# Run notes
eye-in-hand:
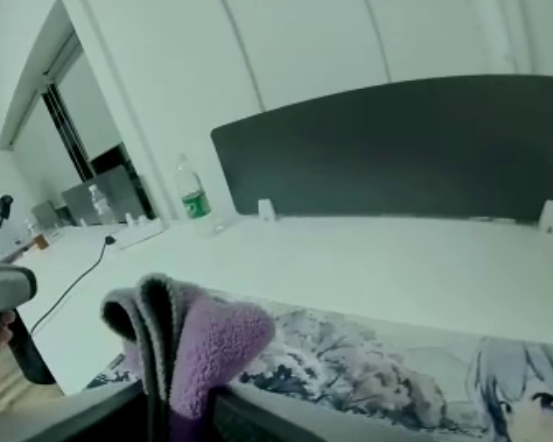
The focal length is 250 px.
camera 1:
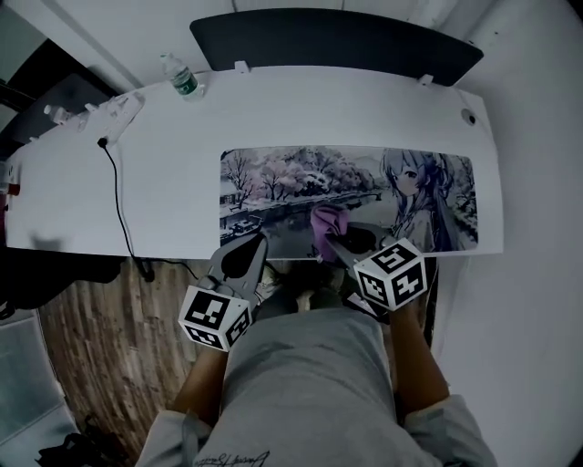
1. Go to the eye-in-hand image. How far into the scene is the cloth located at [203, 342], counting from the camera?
roughly 80 millimetres
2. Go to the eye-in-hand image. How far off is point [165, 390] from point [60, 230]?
roughly 1977 millimetres
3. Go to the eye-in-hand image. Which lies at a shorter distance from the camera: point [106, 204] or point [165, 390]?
point [165, 390]
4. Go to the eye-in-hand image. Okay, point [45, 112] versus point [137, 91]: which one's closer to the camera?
point [137, 91]
